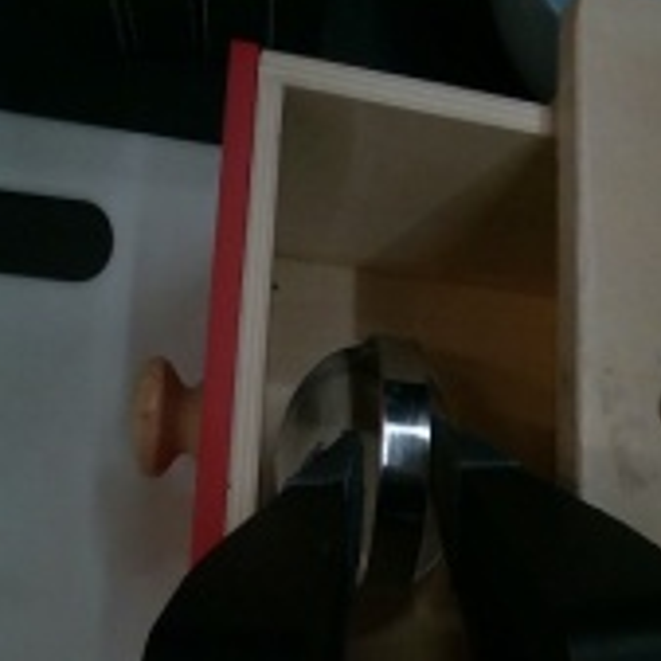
Input: Quick sanity check: the white board at 25,471 more than 10cm out from the camera? Reply YES or NO.
Output: YES
Input: For this image, determine the depth of the spot at pixel 502,494. [centimetres] Round it.
Output: Roughly 10cm from the viewpoint.
Input: Checking: how far is the spot at pixel 592,651 from my camera right now in centimetres? Round it.
Output: Around 7cm.
Input: Is the camera closer to the spot at pixel 41,436 than to the spot at pixel 209,623? Reply YES or NO.
Output: NO
Input: What depth would a depth sensor at the camera report for the spot at pixel 260,619 in centimetres? Round it.
Output: Roughly 7cm from the viewpoint.
Input: Distance of the spot at pixel 201,612 from camera < 10cm? Reply YES or NO.
Output: YES
